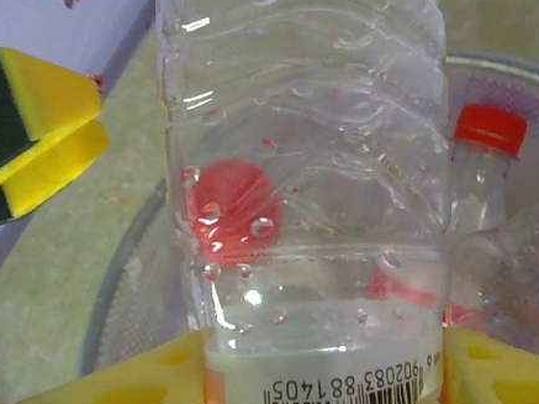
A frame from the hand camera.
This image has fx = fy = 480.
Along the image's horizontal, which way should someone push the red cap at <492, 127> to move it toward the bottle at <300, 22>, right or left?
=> Left
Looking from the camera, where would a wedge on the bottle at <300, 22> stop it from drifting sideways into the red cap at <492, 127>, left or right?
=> Right
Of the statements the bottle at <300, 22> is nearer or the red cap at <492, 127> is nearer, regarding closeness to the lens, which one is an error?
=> The red cap is nearer
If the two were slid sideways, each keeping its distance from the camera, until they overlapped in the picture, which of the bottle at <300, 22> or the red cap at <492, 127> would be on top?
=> The bottle
